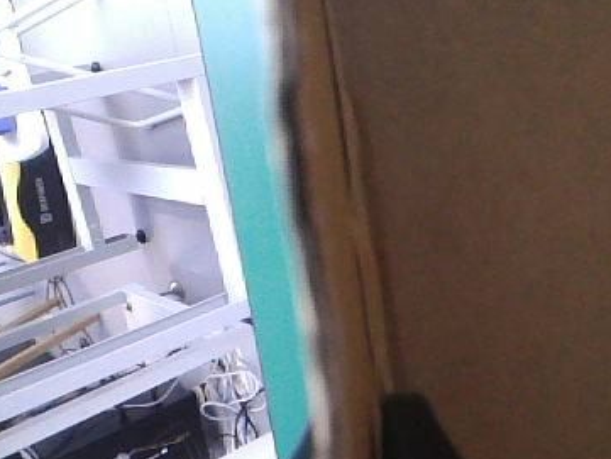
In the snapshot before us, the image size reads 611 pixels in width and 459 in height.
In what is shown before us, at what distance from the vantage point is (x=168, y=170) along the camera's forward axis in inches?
81.01

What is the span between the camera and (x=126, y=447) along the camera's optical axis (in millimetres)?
2040

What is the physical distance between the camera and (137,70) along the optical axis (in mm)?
1684

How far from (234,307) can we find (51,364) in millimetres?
418

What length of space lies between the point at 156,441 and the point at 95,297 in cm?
103.7

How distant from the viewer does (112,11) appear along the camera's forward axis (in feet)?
7.500

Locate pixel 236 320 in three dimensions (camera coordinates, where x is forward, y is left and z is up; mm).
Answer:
(1957, 160, -213)

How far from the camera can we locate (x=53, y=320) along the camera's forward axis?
2.676 meters

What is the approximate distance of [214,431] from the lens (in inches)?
85.40

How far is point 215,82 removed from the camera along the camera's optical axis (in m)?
0.469

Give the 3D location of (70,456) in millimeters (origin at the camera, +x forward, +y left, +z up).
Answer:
(1975, 538, -523)

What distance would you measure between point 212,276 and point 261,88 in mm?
1959

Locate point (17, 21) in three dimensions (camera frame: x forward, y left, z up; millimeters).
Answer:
(1903, 627, 457)

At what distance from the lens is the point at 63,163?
100.30 inches

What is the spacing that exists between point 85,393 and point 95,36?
40.92 inches

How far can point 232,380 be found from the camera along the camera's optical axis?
6.883 ft
